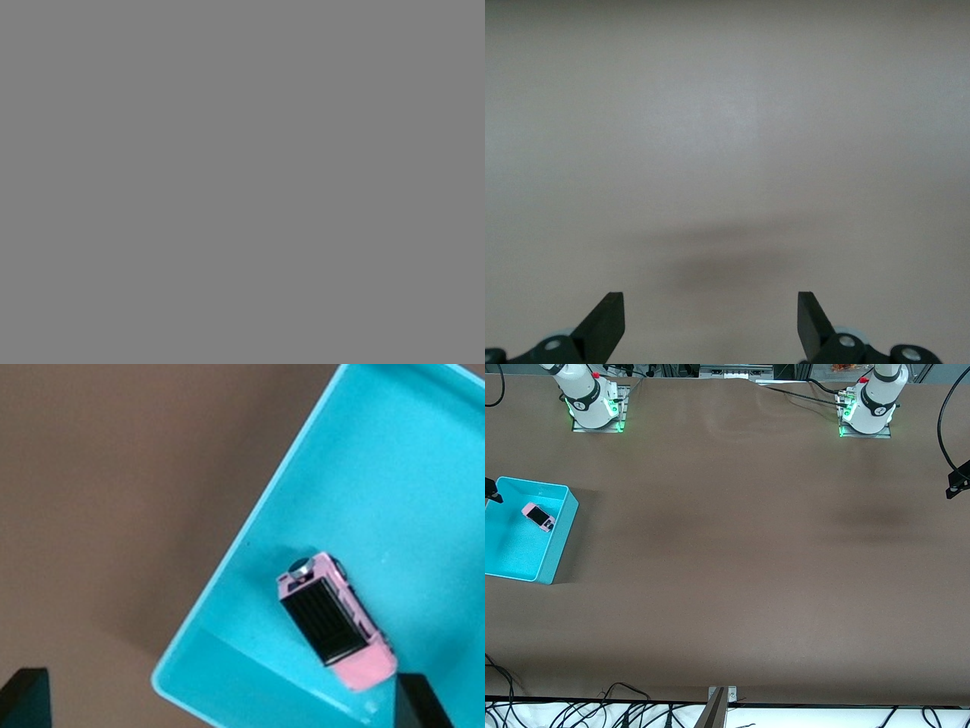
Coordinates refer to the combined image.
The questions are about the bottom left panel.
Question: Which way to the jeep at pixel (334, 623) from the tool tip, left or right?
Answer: right

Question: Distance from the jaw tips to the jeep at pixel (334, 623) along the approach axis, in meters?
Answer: 0.296m

